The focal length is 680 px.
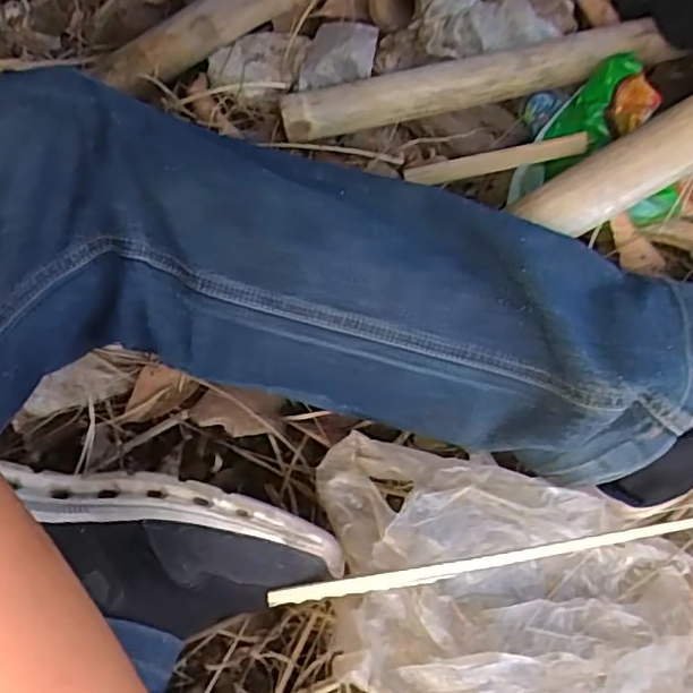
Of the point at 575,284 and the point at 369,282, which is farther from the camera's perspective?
the point at 575,284

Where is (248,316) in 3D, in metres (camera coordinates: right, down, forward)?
(-0.055, -0.017, 0.380)

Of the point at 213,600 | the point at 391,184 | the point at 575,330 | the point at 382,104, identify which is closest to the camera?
the point at 213,600

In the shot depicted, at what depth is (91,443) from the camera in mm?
447

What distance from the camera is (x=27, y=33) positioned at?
655 millimetres

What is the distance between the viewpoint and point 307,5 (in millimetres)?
669

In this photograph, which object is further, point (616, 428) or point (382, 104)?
point (382, 104)

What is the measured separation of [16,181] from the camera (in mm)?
343

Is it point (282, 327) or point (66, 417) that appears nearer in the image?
point (282, 327)

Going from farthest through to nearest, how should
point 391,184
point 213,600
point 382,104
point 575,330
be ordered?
point 382,104, point 391,184, point 575,330, point 213,600

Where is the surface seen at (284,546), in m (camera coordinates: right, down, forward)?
(-0.033, 0.106, 0.360)

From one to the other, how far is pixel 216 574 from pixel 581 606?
202 mm

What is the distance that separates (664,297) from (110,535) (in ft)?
1.164

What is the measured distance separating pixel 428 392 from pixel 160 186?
0.193 meters

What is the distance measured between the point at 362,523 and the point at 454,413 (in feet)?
0.296

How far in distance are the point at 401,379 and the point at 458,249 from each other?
3.32 inches

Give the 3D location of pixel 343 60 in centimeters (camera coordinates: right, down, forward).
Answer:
(-0.3, -25.3, 60.3)

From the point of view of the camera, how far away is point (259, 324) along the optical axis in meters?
0.382

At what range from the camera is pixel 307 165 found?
46.5 centimetres

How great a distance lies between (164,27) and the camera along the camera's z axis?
2.028 feet

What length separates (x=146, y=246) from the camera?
1.198 feet

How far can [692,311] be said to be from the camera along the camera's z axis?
1.362 ft
